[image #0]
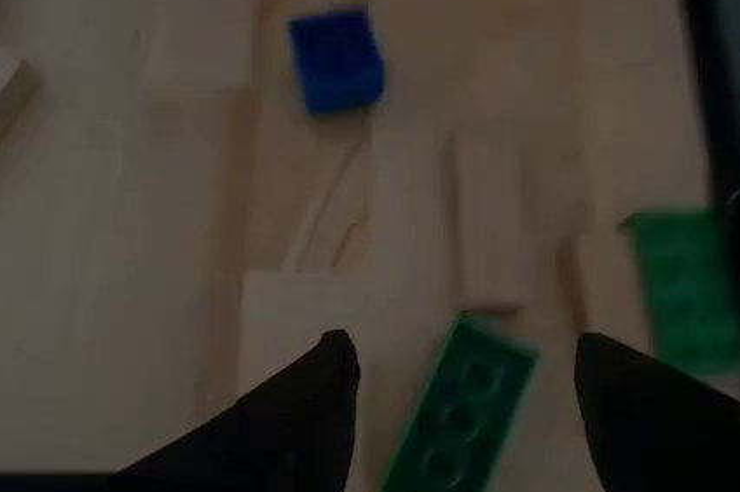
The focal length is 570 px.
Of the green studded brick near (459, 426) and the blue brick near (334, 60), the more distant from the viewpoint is the blue brick.
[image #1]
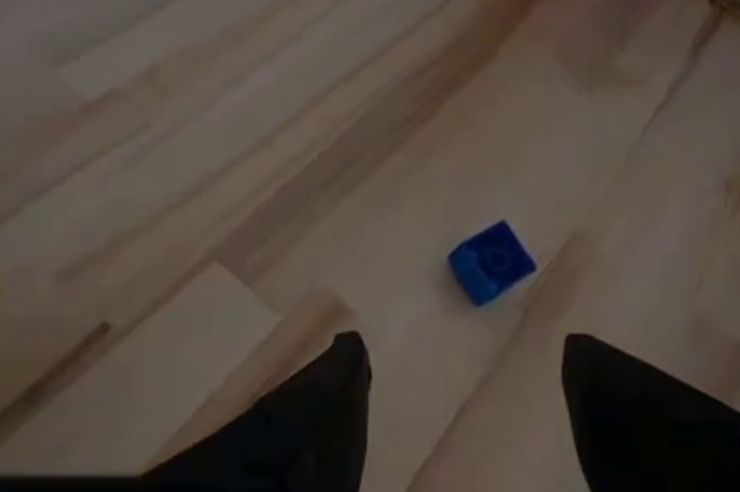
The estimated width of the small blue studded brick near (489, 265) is 1.5 inches.
